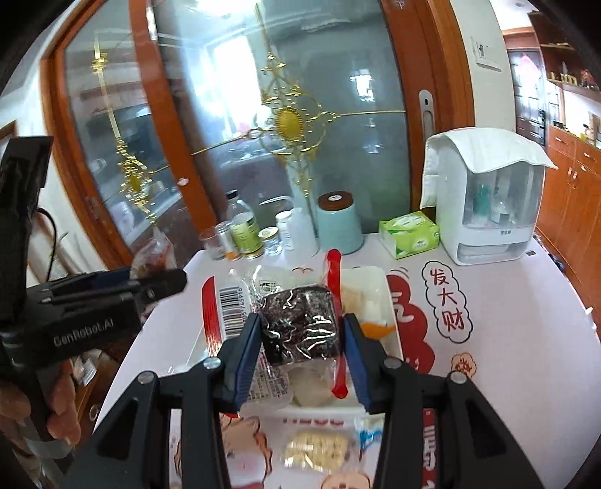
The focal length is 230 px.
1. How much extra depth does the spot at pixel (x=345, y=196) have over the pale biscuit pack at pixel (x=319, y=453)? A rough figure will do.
310 mm
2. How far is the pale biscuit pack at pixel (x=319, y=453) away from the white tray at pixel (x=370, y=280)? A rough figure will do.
299 mm
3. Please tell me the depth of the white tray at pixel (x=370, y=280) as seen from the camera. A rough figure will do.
401 mm
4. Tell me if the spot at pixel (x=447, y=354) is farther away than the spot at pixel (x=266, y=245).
no
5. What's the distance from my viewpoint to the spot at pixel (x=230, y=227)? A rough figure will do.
602 mm
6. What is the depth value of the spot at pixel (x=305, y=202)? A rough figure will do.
636 mm
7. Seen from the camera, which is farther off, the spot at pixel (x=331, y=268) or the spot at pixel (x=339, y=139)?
the spot at pixel (x=339, y=139)
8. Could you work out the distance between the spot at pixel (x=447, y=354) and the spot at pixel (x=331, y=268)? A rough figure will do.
322 mm
